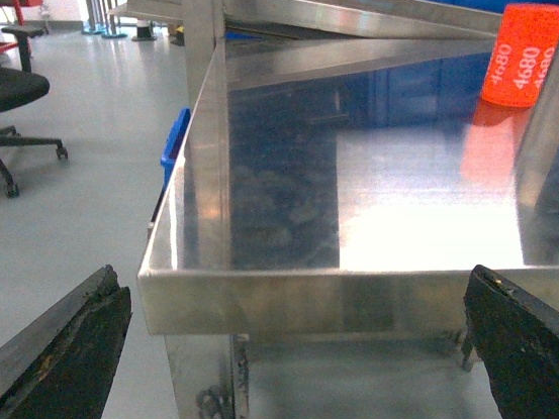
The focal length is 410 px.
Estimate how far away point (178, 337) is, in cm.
24.3
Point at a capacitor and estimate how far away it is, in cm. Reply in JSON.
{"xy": [525, 56], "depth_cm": 36.7}
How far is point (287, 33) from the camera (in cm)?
70.5
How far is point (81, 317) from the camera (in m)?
0.078
